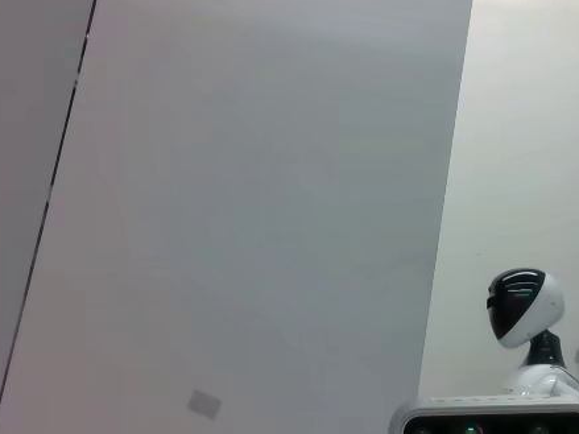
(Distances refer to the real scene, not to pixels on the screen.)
Straight-line distance, point 7,280 to point 522,231: 224 centimetres.
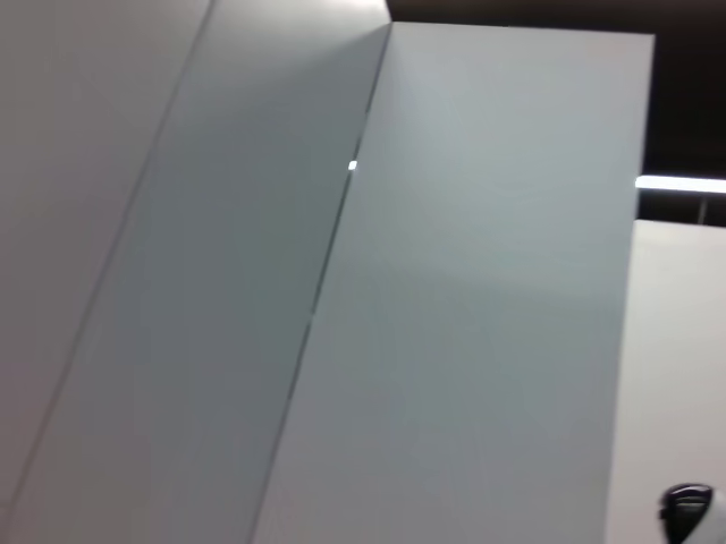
Straight-line distance, point 245,42 to point 556,425: 55 centimetres.
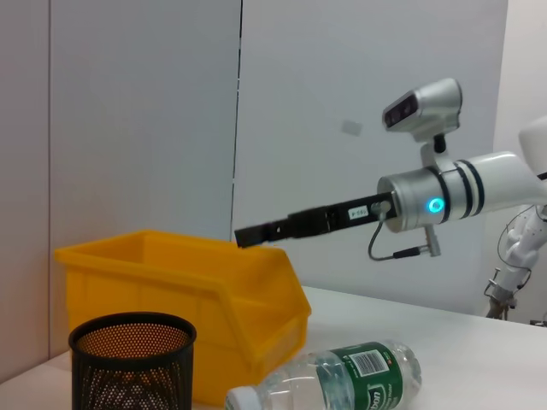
Straight-line distance, point 478,243 to point 352,149: 23 centimetres.
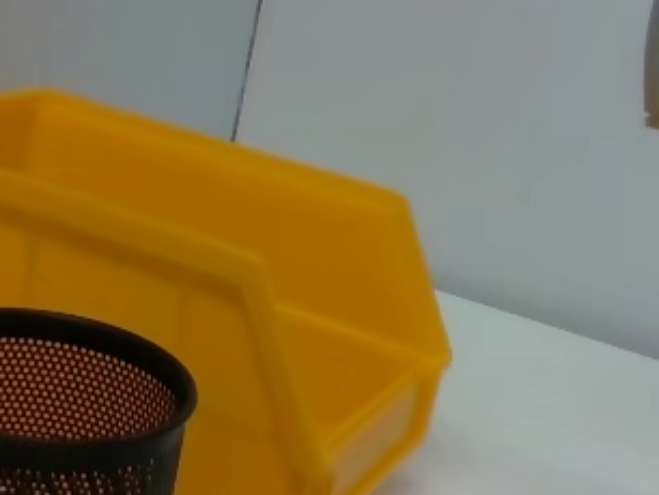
Straight-line distance, point 349,369 to point 268,95: 35 centimetres.
